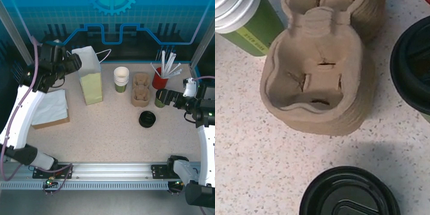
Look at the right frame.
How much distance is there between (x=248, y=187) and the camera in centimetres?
42.6

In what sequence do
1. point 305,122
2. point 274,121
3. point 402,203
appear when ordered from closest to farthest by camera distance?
point 305,122 → point 402,203 → point 274,121

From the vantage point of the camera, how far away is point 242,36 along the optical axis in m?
0.41

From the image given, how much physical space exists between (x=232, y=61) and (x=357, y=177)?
0.28 m

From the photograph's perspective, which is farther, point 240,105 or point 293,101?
point 240,105

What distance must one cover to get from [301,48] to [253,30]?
0.08 m

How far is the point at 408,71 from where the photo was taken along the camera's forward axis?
26.1 cm

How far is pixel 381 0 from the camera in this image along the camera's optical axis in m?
0.37

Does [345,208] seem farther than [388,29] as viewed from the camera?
No

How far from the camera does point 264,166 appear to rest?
0.43 metres

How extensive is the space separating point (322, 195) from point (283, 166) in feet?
0.29

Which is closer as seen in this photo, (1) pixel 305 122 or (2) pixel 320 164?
(1) pixel 305 122

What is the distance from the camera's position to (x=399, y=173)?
1.199ft

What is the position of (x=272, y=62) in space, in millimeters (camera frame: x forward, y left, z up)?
(351, 54, 47)

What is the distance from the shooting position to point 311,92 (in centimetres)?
36.8

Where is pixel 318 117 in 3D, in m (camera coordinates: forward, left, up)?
(0.312, 0.005, -0.009)

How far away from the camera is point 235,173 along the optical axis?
43.9 centimetres

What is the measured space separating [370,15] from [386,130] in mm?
128

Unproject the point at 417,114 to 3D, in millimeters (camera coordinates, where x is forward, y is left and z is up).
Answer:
(378, -103, -7)

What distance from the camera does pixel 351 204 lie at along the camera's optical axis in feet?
1.09

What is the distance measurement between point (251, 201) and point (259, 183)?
0.077ft

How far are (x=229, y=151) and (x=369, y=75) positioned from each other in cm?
23.0

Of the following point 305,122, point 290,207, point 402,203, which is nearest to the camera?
point 305,122
